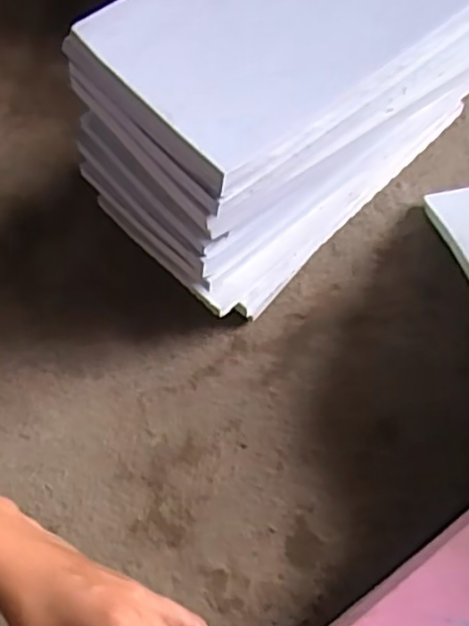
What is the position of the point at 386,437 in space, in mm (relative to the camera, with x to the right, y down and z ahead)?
(107, 91, 489)

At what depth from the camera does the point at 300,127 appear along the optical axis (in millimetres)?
346

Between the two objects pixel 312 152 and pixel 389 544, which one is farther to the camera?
pixel 389 544

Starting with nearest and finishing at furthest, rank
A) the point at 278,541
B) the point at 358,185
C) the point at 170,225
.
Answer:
the point at 170,225
the point at 278,541
the point at 358,185

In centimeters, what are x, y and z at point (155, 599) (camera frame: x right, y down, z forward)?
(-4.5, 16.0, 35.2)

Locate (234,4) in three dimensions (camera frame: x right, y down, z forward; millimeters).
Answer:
(-2, -181, 384)

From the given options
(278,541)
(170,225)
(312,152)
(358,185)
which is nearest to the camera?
(312,152)

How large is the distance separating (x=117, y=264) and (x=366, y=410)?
8.92 inches

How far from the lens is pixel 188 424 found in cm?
48.3

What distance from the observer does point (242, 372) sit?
503 mm

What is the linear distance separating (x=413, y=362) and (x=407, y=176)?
0.17m

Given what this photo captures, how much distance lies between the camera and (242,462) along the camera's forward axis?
479mm

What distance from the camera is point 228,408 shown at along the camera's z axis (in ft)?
1.61

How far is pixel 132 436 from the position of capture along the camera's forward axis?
18.75 inches

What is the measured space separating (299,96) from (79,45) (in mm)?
127

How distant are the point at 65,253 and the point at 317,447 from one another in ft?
0.84

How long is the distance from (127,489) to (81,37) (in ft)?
1.00

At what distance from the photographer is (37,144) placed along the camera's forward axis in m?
0.56

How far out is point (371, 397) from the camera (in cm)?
50.1

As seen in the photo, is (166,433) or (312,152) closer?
(312,152)

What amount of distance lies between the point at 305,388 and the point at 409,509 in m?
0.11

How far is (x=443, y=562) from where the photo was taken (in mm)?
403

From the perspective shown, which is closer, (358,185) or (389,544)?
(389,544)
